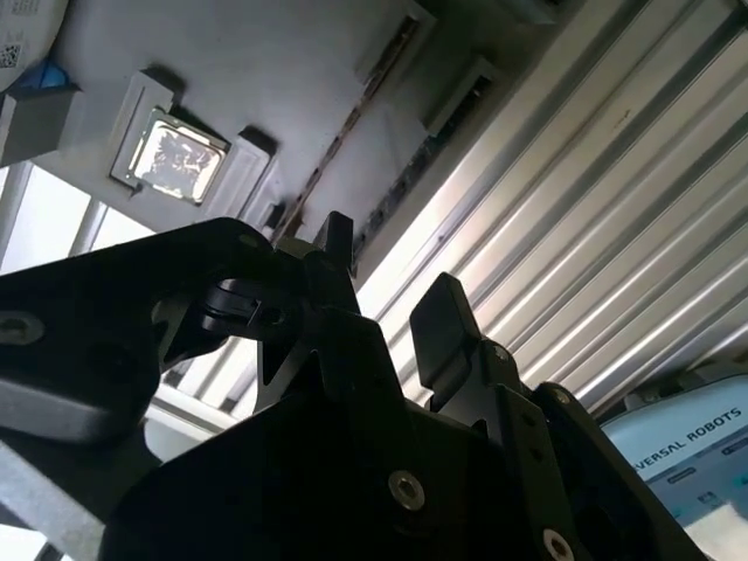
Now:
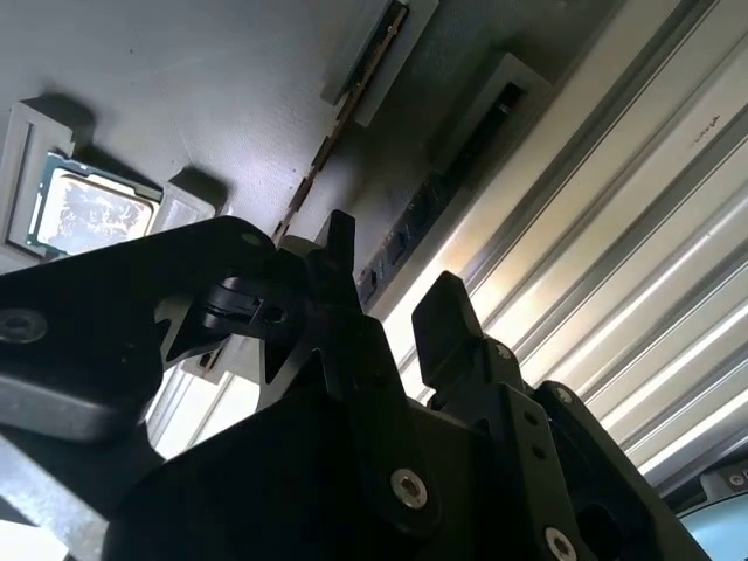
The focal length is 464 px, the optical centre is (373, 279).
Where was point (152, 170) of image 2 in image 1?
[224, 126]
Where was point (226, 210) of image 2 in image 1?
[275, 160]
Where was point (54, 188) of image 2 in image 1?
[153, 135]
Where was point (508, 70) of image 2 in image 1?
[481, 68]
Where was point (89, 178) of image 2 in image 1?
[178, 129]
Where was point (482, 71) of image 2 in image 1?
[465, 68]
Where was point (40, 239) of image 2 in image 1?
[136, 173]
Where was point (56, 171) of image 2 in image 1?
[157, 122]
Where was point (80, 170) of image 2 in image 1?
[173, 123]
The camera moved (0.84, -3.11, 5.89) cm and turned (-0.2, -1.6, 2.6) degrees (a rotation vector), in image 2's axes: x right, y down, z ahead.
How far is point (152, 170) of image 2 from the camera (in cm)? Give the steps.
Match in image 1: (224, 126)
Lens distortion: small
Corrected for the turn = (224, 126) rotated by (0.2, 1.6, -2.6) degrees = (231, 132)
Parallax in x = 231 - 152 = 79 px
Pixels from centre = 231 - 373 = -142 px
Depth = (focal length * move right - pixels from centre * move ahead) / parallax = (464 * 0.84 - (-142) * 5.89) / 79 = (389.76 - (-836.38)) / 79 = 1226.14 / 79 = 15.5 cm
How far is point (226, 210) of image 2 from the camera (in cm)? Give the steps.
Match in image 1: (275, 160)
Lens distortion: small
Corrected for the turn = (275, 160) rotated by (0.2, 1.6, -2.6) degrees = (283, 163)
Parallax in x = 283 - 226 = 57 px
Pixels from centre = 283 - 373 = -90 px
Depth = (focal length * move right - pixels from centre * move ahead) / parallax = (464 * 0.84 - (-90) * 5.89) / 57 = (389.76 - (-530.1)) / 57 = 919.86 / 57 = 16.1 cm
